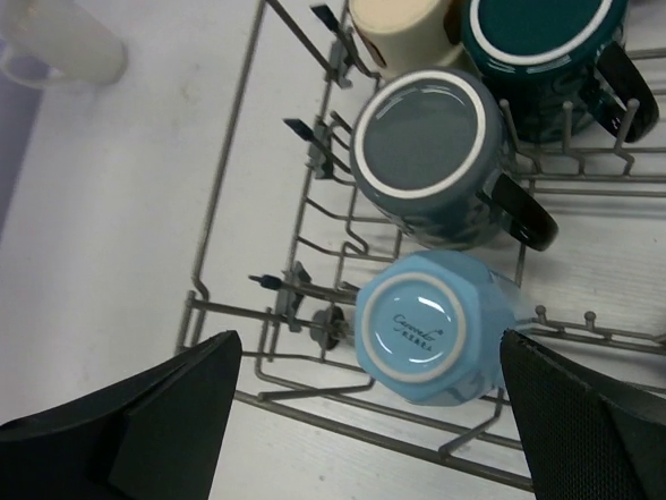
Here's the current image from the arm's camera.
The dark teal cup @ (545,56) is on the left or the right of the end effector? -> Right, as far as I can tell.
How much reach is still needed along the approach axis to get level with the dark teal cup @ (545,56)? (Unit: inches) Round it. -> I'd say 6 inches.
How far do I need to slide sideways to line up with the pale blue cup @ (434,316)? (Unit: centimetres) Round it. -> It's 3 centimetres right.
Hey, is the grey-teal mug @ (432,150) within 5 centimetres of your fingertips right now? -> no
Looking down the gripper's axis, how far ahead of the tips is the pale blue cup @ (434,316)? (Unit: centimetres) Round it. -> I'd say 3 centimetres.
